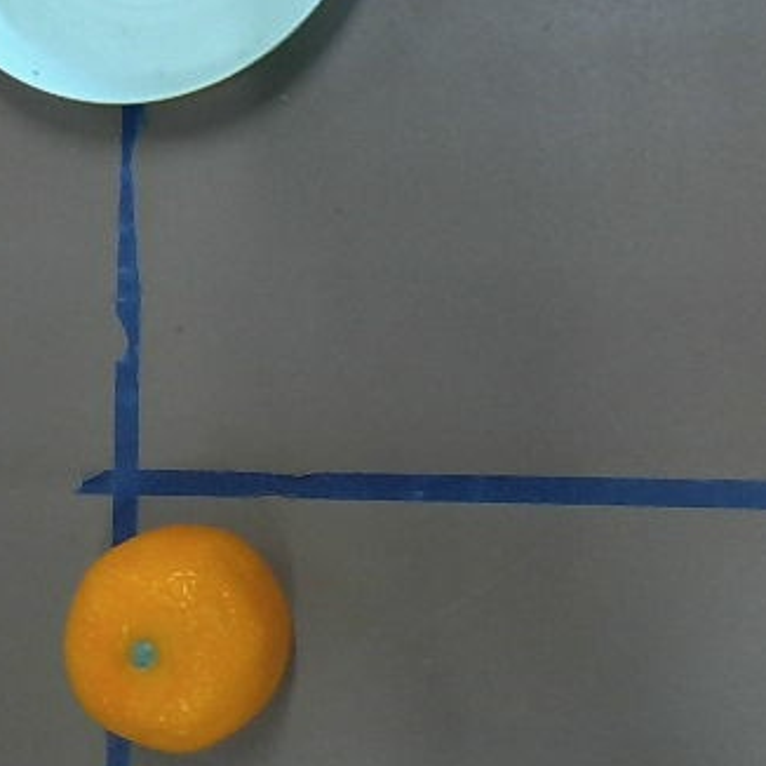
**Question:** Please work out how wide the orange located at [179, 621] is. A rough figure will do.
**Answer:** 3 inches

